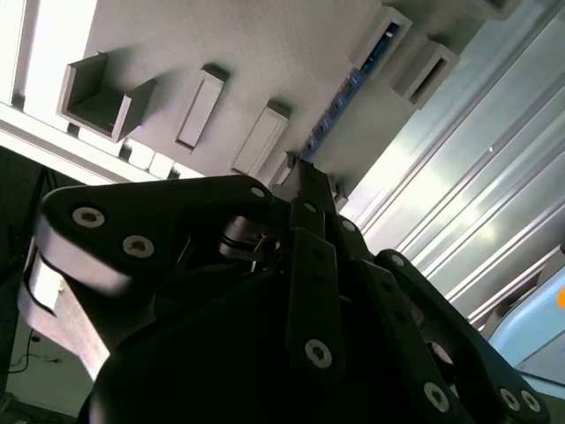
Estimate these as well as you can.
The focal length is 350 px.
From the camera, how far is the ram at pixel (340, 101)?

22.1 centimetres

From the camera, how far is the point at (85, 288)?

7.3 centimetres

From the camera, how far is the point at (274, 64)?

22.3 centimetres

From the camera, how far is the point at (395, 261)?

12.5 centimetres

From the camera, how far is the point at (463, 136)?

25.1 centimetres

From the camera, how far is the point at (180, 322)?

6.8 centimetres

